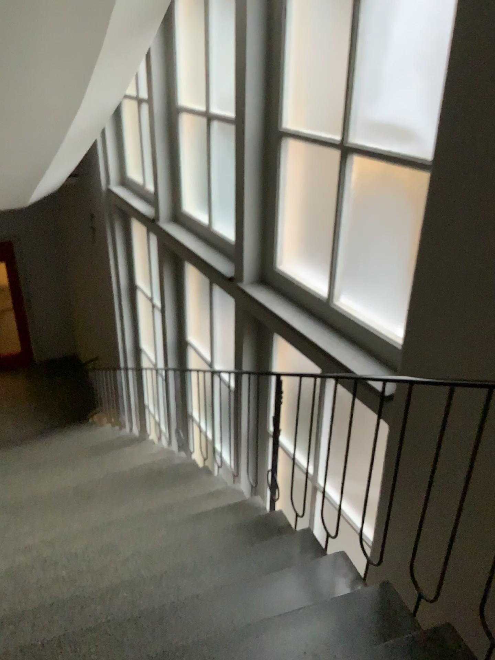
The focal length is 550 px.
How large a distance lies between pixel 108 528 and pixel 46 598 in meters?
0.82

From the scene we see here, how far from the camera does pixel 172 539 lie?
2.81m

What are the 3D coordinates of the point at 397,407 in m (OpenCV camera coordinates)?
(0.64, 0.36, 2.35)

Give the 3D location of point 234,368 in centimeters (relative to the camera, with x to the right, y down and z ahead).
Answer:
(-8, 31, 376)

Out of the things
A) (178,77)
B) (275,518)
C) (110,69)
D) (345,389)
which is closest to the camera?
(345,389)

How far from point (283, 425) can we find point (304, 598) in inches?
39.4

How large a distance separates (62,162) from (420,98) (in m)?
3.53

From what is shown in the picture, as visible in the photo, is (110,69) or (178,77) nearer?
(110,69)

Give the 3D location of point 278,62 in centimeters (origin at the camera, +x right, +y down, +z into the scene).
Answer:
(18, -149, 315)

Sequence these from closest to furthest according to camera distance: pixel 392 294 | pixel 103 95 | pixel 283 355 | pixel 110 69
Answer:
pixel 392 294 → pixel 283 355 → pixel 110 69 → pixel 103 95

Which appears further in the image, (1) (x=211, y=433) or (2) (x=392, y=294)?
(1) (x=211, y=433)

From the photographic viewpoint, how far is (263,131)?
329cm

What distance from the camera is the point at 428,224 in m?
2.01

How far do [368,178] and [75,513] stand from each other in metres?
2.72

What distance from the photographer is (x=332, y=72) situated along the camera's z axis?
2.94m

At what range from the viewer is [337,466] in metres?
2.31

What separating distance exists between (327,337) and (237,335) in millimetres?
1178

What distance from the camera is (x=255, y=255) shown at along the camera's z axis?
3.59 m

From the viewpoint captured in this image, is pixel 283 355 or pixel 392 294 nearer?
pixel 392 294

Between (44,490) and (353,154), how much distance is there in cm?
336

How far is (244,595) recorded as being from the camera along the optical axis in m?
2.12

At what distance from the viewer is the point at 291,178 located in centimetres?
350

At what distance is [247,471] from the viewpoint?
3.47 m
